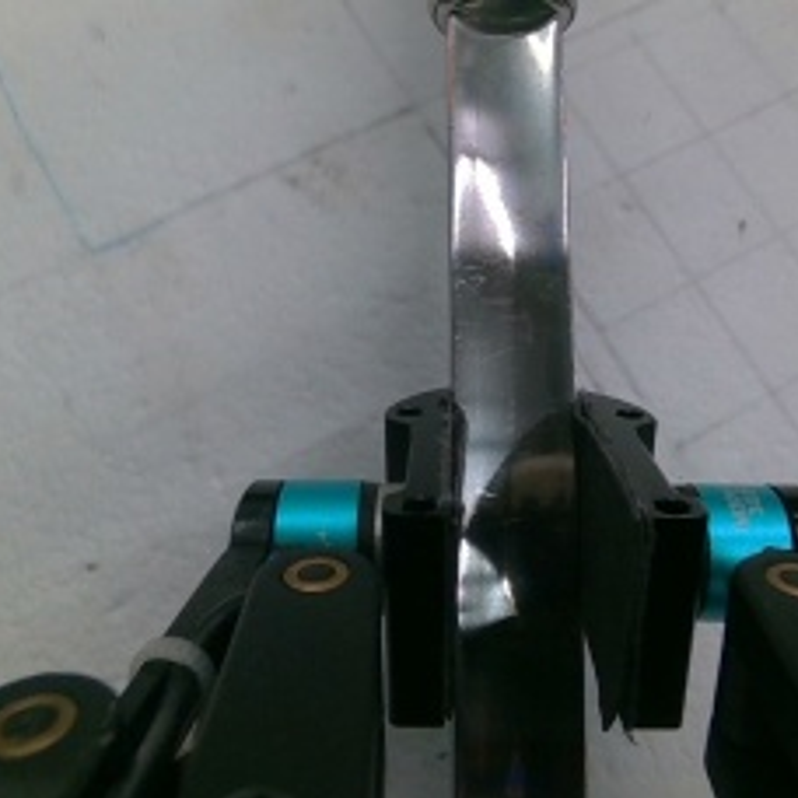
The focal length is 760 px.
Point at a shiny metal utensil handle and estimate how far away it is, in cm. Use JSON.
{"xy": [519, 656], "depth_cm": 8.5}
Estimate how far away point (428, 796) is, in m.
0.102
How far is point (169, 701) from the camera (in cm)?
6.2
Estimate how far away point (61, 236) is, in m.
0.131
